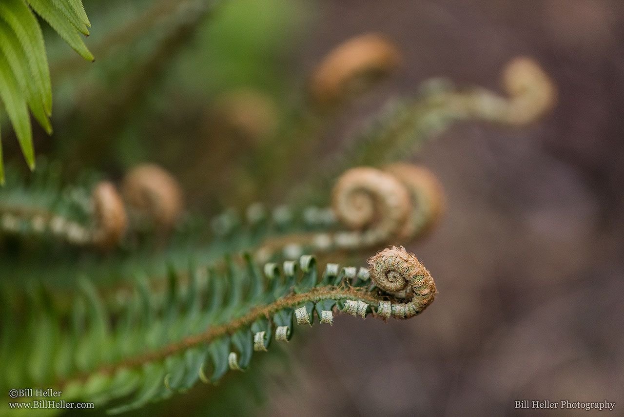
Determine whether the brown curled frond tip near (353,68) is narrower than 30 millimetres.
yes
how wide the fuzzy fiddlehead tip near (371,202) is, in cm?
2.3
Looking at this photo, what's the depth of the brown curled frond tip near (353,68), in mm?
307
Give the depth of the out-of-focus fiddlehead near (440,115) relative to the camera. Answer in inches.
11.6
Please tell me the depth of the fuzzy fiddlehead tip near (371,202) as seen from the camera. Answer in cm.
25.6
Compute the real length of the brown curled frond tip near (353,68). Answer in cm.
3.4
